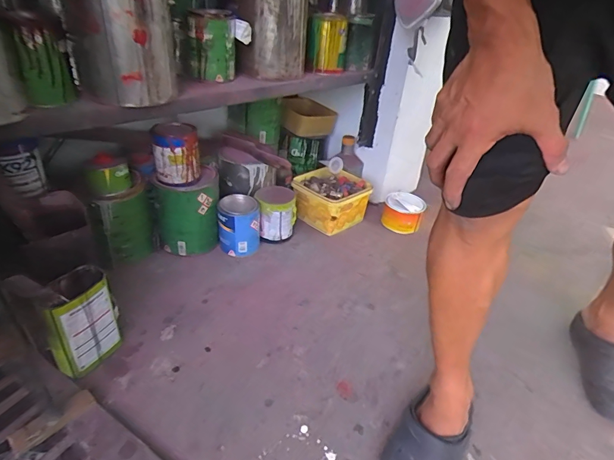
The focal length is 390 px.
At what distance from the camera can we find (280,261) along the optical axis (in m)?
1.043

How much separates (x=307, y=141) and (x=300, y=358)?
738 mm

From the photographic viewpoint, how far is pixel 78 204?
0.874 meters

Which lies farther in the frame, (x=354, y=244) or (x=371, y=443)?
(x=354, y=244)

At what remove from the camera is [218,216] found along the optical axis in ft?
3.343

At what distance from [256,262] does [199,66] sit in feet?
1.623

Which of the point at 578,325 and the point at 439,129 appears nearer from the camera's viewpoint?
the point at 439,129

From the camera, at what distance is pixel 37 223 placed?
31.09 inches

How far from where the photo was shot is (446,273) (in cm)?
50.5

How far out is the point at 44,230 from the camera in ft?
2.588

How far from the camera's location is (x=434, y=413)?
1.984ft

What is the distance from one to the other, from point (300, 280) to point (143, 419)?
0.452 meters

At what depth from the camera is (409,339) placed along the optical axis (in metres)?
0.847

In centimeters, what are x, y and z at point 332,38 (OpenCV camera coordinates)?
(6.7, -49.6, 101.9)

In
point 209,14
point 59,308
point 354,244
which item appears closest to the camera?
point 59,308

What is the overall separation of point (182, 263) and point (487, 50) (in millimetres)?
883

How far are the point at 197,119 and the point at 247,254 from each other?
393 mm

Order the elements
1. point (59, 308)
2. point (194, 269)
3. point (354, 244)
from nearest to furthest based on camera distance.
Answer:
1. point (59, 308)
2. point (194, 269)
3. point (354, 244)

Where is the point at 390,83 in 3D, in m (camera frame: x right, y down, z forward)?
(0.244, -0.429, 1.149)

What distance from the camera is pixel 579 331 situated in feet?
2.848

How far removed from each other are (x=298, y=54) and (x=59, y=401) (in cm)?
86.8

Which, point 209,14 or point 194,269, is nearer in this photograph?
point 209,14

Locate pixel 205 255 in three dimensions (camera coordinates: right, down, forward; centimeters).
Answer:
(-27.6, 7.0, 106.9)
